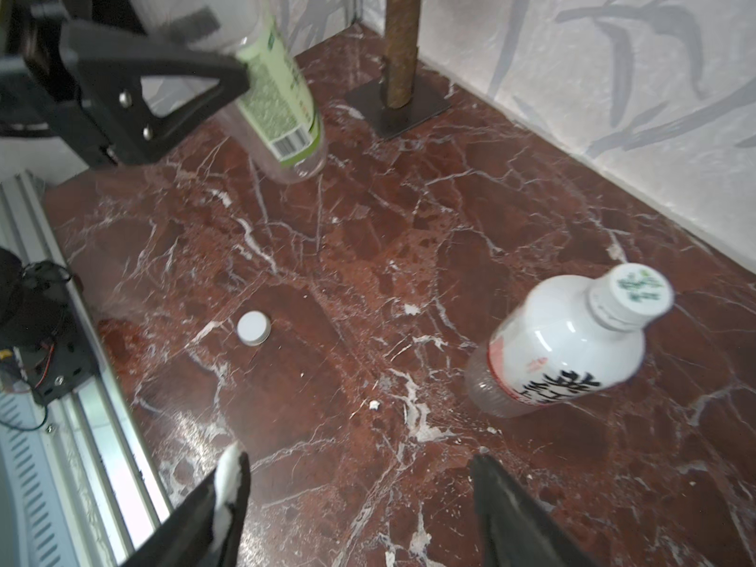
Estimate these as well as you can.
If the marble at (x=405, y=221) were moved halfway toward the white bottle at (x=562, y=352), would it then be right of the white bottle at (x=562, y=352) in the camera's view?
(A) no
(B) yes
(A) no
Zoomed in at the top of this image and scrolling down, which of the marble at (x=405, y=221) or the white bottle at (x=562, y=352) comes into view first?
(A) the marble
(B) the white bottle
(A) the marble
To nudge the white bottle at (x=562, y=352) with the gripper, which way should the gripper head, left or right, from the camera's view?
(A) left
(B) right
(B) right
